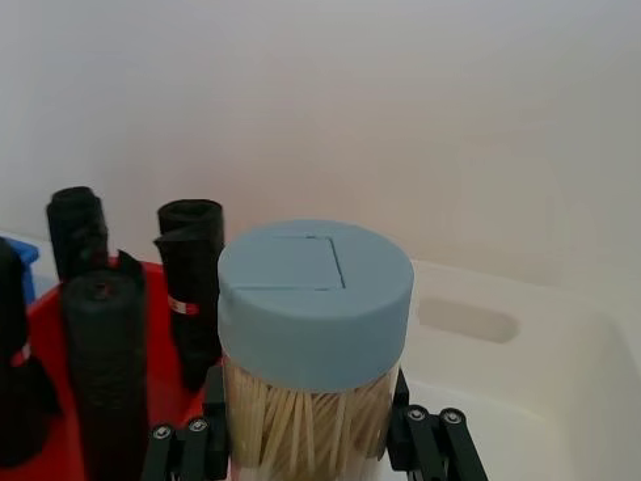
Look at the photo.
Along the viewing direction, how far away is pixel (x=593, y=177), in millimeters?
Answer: 419 mm
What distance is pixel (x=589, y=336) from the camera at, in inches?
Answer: 15.2 in
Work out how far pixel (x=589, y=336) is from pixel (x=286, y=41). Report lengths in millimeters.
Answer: 333 mm
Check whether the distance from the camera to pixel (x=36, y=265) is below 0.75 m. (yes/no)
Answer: yes
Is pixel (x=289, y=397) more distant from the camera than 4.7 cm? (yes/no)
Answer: yes
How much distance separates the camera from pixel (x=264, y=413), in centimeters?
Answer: 11.6 cm
